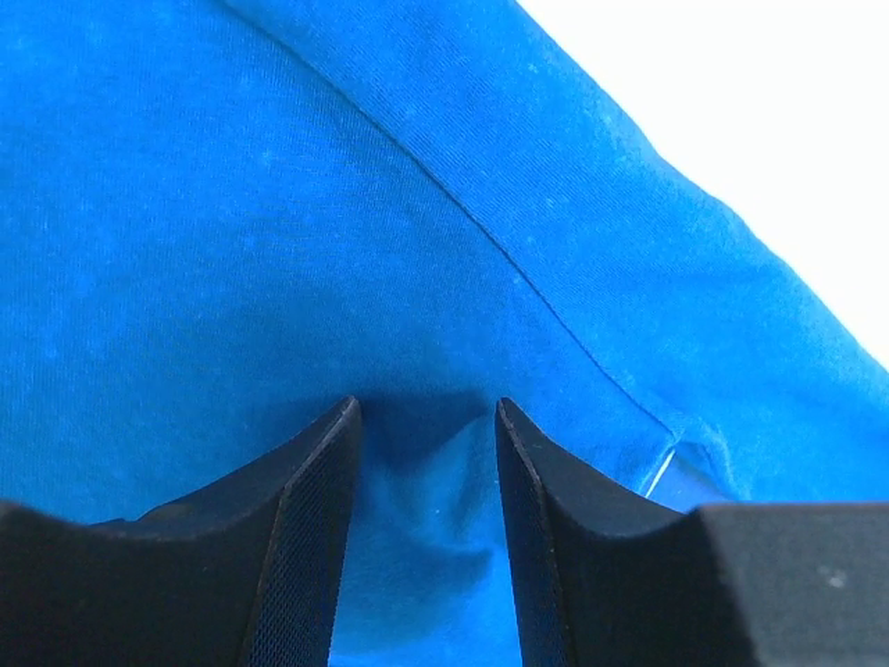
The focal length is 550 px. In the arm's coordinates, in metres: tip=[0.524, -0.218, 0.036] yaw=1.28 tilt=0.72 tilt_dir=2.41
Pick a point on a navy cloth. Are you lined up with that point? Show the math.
Navy cloth: pixel (279, 207)
Spot straight below the gripper: (423, 406)
Gap right in the picture ≈ -0.034 m
Gap up in the picture ≈ 0.054 m
Picture right, in the arm's axes = (cos(yaw), sin(yaw)) = (cos(1.28), sin(1.28)) = (0.287, 0.958)
Picture up, in the arm's axes = (-sin(yaw), cos(yaw)) = (-0.958, 0.287)
Move = gap right · picture right + gap up · picture up = -0.034 · (0.287, 0.958) + 0.054 · (-0.958, 0.287) = (-0.061, -0.017) m
Target = tip + move = (0.524, -0.218) + (-0.061, -0.017) = (0.463, -0.235) m
Length of the move = √((-0.061)² + (-0.017)²) = 0.063 m
Lined up (within 0.02 m)? 0.063 ≥ 0.02, so no
